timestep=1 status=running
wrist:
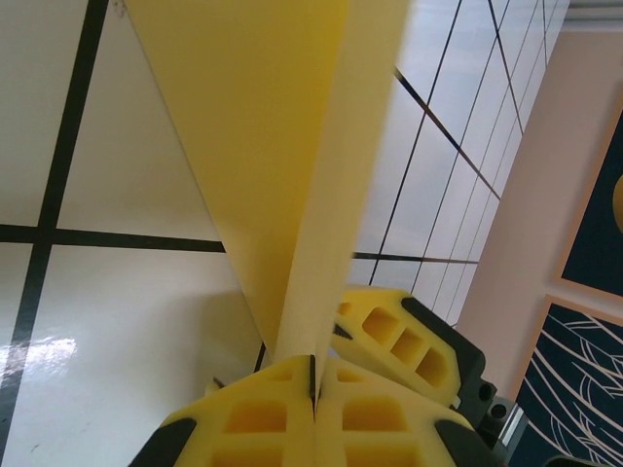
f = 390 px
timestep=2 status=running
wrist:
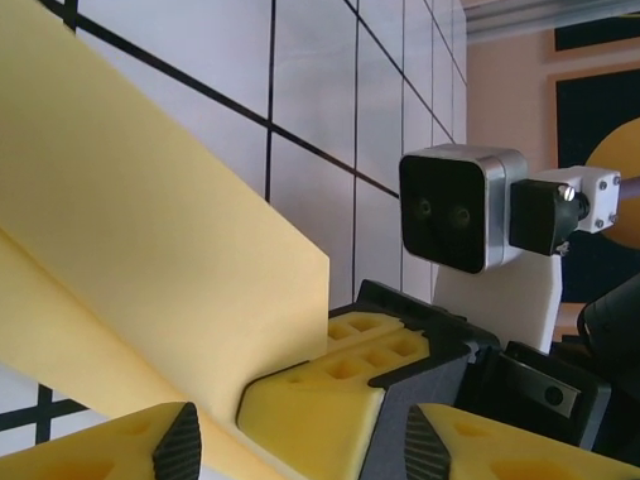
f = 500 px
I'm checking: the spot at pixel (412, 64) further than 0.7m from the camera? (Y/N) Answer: N
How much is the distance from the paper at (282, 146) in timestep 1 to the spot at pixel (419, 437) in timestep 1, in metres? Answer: 0.111
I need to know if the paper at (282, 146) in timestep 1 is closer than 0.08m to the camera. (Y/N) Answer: N
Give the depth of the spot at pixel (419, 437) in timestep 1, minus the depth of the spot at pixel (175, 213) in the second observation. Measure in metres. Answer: -0.055
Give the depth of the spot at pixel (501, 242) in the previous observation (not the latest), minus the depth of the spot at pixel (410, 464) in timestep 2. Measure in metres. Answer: 0.542
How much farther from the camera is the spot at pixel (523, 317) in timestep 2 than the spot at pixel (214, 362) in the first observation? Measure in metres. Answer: 0.030
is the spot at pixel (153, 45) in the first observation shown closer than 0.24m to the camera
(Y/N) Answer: Y
